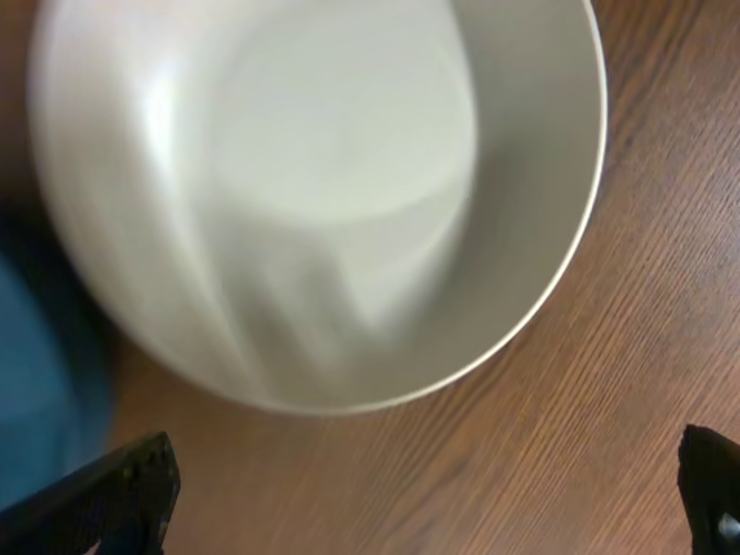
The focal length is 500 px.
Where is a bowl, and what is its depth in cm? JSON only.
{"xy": [318, 161], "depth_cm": 22.3}
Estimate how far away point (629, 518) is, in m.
0.228
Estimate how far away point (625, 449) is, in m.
0.223
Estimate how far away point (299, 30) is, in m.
0.214
